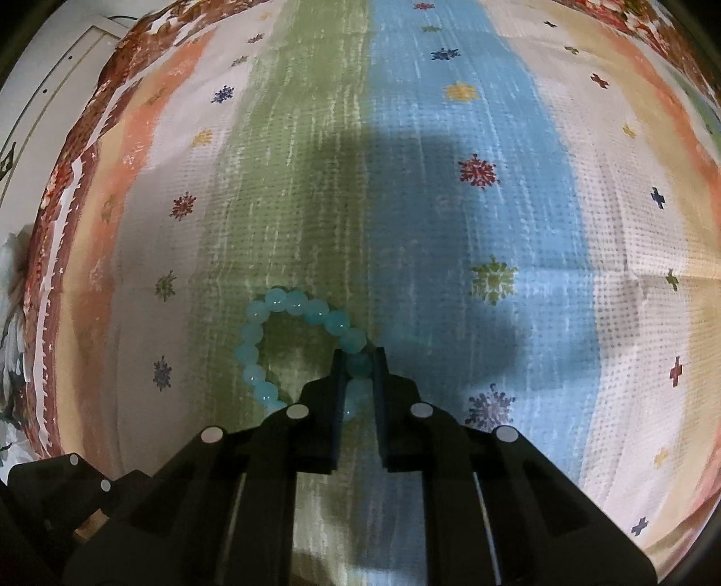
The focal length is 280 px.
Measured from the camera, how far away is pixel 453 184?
0.410 feet

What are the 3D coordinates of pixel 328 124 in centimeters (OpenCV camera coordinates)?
(-2.0, -10.2, 14.7)

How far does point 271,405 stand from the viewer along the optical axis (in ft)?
0.399

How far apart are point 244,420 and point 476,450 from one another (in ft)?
0.372

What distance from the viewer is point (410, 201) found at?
12.8cm

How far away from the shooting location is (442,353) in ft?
0.374

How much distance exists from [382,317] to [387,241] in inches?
1.39

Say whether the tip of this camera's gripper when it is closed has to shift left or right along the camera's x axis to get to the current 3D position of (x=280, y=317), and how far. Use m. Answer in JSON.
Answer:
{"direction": "left", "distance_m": 0.040}

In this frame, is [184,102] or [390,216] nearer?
[390,216]

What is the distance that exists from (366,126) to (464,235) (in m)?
0.086

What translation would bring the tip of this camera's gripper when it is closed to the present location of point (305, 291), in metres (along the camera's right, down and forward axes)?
(-0.028, -0.036, 0.001)

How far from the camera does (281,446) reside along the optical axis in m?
0.063

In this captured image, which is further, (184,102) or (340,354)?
(184,102)

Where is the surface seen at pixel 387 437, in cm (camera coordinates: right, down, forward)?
(0.8, 4.2, 7.2)

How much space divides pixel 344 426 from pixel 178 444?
0.116 meters

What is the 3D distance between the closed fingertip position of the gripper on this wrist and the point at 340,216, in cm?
7.5

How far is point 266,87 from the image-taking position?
167 mm

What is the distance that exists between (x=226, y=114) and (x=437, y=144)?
0.167m

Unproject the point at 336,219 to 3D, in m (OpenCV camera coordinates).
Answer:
(-0.012, -0.036, 0.134)

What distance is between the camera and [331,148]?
0.469 ft

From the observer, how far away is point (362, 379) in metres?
0.118

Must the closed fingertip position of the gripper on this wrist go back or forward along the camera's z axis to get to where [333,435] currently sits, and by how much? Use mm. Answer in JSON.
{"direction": "back", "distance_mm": 57}

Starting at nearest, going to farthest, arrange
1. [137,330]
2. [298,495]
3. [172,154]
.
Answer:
[298,495]
[137,330]
[172,154]

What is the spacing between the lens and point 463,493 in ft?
0.155

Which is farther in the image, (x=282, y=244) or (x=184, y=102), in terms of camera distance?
(x=184, y=102)

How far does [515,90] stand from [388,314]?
0.171m

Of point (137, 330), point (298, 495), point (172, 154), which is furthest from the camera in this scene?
point (172, 154)
